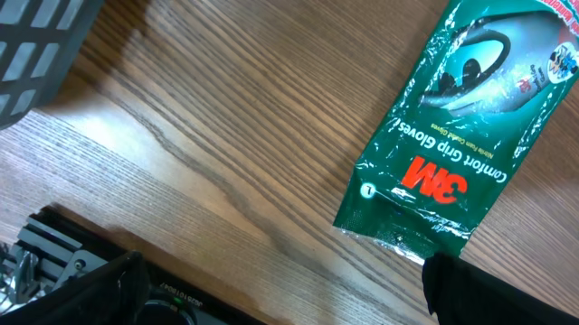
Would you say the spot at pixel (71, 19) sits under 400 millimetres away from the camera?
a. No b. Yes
b
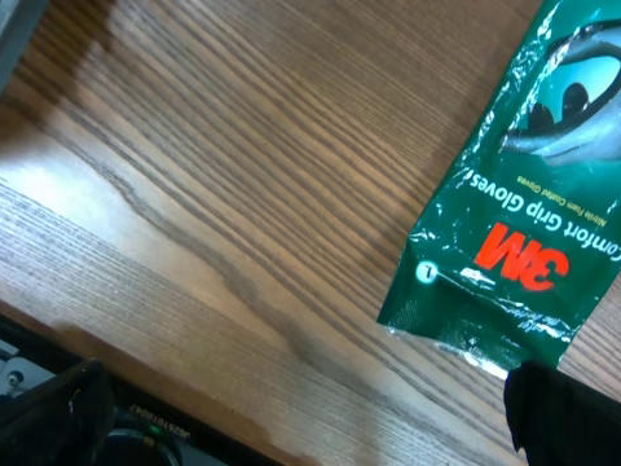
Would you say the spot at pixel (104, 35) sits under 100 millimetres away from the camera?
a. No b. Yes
a
